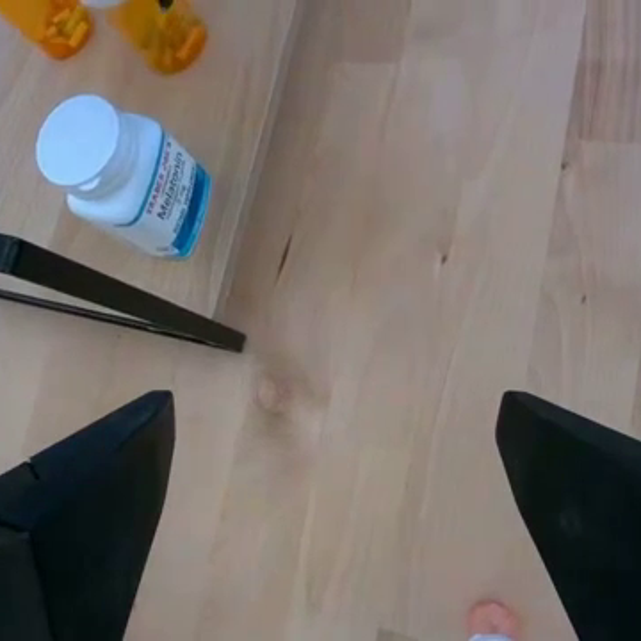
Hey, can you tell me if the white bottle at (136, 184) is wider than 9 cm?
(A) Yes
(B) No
B
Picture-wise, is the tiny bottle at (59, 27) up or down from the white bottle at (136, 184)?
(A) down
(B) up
B
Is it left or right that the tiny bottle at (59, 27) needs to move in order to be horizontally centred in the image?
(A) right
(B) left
A
